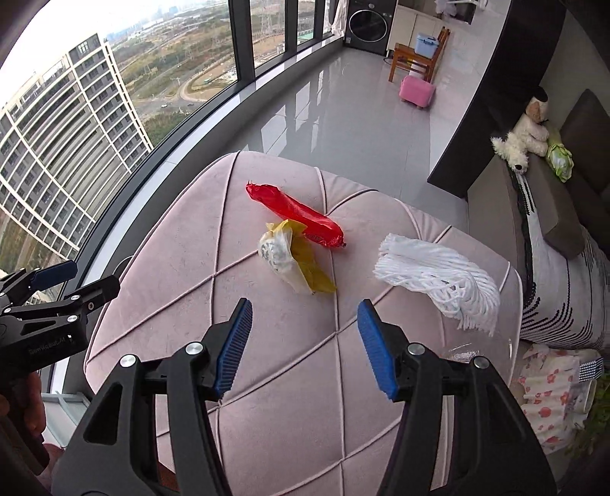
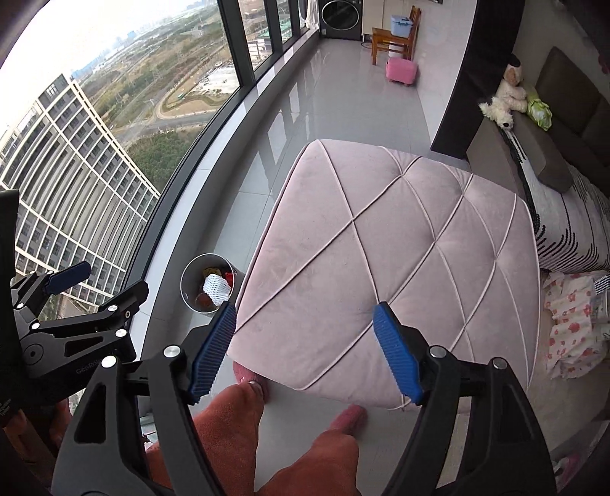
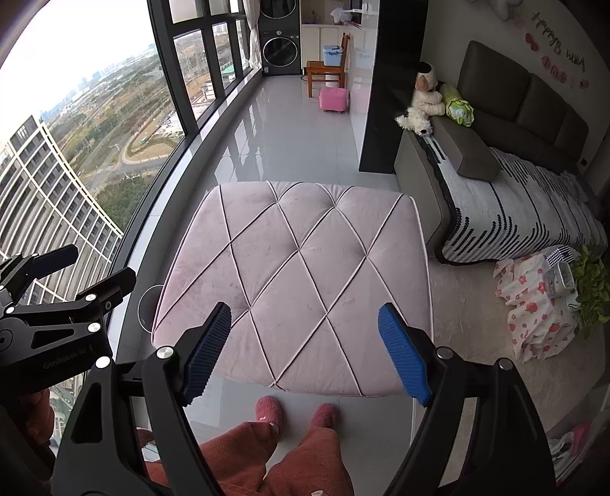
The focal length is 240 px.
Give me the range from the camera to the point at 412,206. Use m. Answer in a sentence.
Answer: That's 0.555 metres.
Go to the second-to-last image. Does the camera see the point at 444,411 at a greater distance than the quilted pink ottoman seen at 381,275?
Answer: no
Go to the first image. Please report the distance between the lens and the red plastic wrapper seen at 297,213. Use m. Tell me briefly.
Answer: Around 0.278 metres.
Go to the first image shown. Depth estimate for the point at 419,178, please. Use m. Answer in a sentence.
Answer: It's about 1.200 metres away.
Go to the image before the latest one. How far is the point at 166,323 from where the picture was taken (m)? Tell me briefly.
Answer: Around 0.875 metres.
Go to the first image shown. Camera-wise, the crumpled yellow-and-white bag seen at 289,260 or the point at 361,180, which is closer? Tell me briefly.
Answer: Closer: the crumpled yellow-and-white bag seen at 289,260
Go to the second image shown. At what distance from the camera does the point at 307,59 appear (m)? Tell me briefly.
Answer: Roughly 1.957 metres from the viewpoint.
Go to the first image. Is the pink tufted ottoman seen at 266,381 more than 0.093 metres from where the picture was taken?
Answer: yes
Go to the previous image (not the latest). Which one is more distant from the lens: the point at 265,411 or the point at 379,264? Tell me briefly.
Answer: Looks like the point at 265,411.
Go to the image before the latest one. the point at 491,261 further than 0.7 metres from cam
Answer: no
